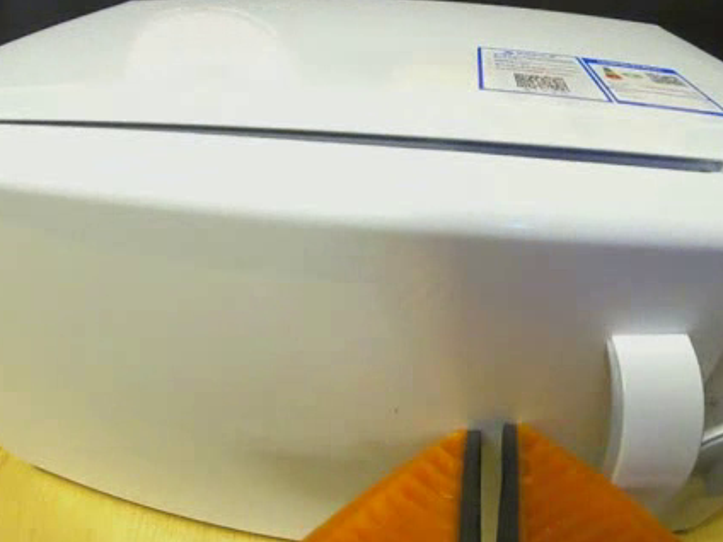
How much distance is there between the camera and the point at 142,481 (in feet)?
0.721

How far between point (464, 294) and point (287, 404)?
0.068m

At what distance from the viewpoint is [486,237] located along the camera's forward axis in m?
0.101

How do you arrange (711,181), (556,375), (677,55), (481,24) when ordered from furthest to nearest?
(481,24)
(677,55)
(556,375)
(711,181)

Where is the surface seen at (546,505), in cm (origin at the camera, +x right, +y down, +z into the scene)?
(3.6, 5.9, 10.4)

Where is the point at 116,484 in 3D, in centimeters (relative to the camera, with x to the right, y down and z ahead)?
(-12.7, 12.2, 23.4)

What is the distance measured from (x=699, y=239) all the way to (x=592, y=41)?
171 mm

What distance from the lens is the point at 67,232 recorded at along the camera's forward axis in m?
0.121

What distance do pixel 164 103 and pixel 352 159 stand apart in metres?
0.064

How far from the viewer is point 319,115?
0.428 ft

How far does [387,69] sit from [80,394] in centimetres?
16.6

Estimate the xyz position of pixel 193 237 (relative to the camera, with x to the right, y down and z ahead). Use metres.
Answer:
(-0.036, -0.007, 0.113)

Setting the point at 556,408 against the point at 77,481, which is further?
the point at 77,481

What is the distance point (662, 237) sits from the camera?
96mm

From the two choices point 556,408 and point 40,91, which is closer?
point 556,408

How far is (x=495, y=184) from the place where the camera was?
0.105 m

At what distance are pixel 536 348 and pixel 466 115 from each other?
0.222 ft

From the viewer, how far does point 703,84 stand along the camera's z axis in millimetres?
166

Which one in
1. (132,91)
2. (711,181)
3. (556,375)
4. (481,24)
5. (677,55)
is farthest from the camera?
(481,24)

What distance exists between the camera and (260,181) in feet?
0.355

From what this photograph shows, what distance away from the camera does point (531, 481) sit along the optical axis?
114 millimetres

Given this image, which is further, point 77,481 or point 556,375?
point 77,481

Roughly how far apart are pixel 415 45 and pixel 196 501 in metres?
0.240
